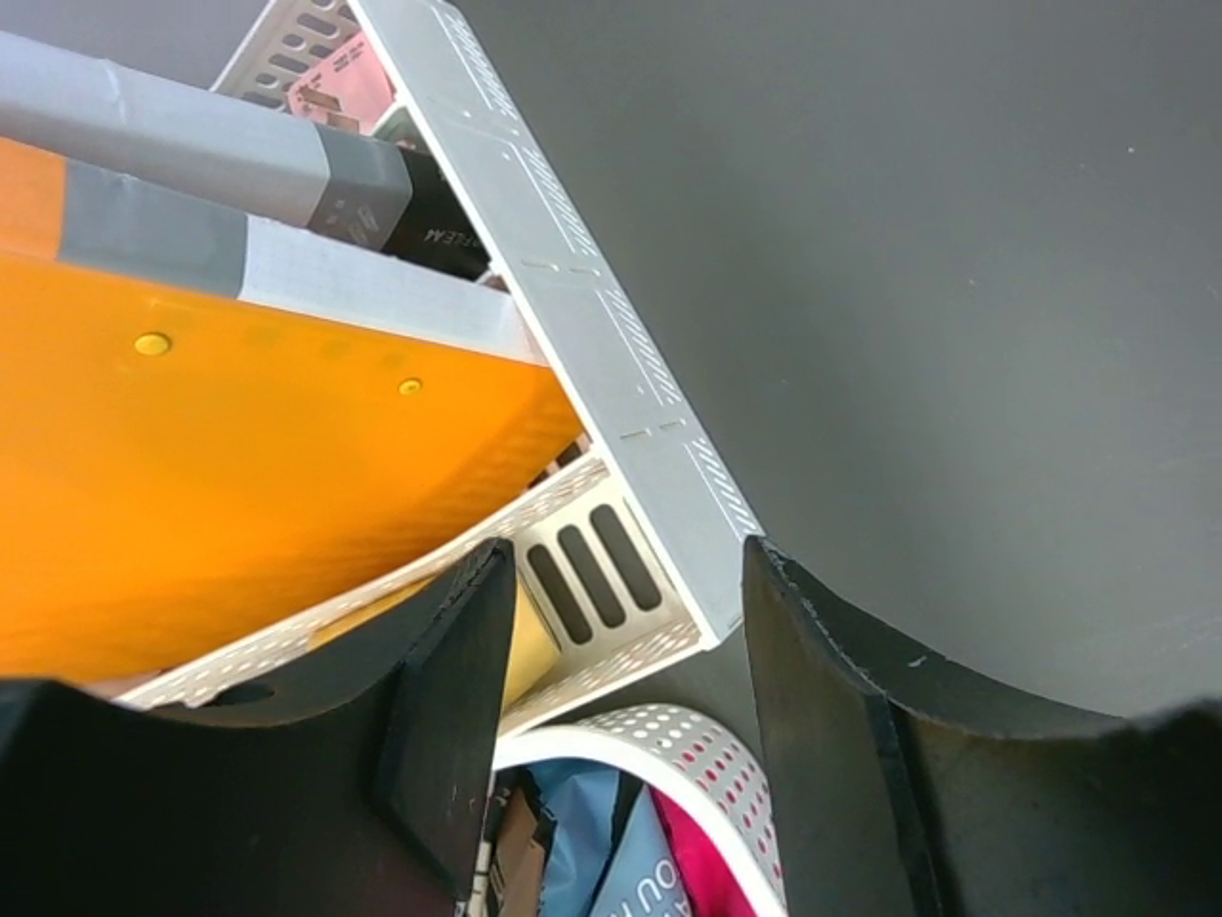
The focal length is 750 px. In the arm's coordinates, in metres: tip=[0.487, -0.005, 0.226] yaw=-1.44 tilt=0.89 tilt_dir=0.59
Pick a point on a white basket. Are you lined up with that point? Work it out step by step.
White basket: pixel (621, 744)
Where the gripper would land if lowered straight down: (849, 462)
Error right in the image ≈ -0.067 m
Error up in the image ≈ -0.107 m
Image right, in the arm's axes = (cos(yaw), sin(yaw)) = (cos(-1.44), sin(-1.44)) = (0.130, -0.991)
Image up, in the arm's axes = (-sin(yaw), cos(yaw)) = (0.991, 0.130)
Move = error right · image right + error up · image up = -0.067 · (0.130, -0.991) + (-0.107) · (0.991, 0.130) = (-0.115, 0.052) m
Target = tip + move = (0.487, -0.005) + (-0.115, 0.052) = (0.372, 0.047) m
Distance to move = √((-0.115)² + 0.052²) = 0.126 m
Lined up (within 0.02 m)? 0.126 ≥ 0.02, so no
